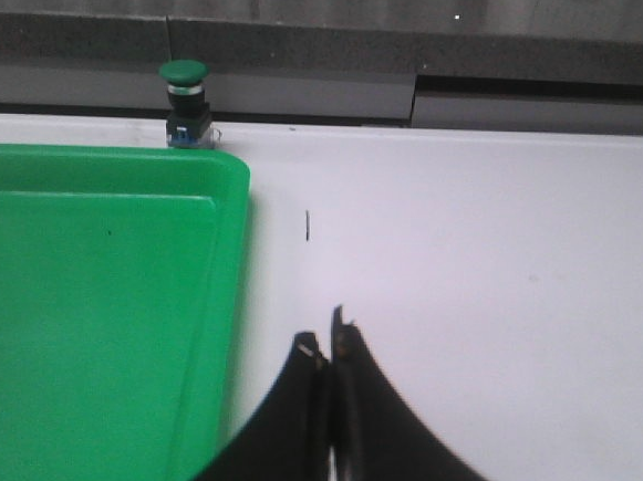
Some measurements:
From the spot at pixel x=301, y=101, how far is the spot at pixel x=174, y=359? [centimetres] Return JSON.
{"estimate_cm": 30.8}
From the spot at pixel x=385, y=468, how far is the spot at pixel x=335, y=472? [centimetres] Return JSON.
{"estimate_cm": 5.1}
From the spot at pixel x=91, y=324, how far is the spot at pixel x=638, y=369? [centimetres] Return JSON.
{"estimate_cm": 29.8}
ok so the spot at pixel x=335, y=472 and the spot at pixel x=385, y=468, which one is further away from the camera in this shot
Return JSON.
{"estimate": "spot at pixel x=335, y=472"}
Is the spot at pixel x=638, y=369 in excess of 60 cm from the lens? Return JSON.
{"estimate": false}
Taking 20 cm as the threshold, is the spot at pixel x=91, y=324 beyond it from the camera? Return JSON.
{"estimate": true}
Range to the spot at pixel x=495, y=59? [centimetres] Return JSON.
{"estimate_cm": 48.4}
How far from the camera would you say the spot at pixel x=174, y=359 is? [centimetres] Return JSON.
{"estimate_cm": 28.4}
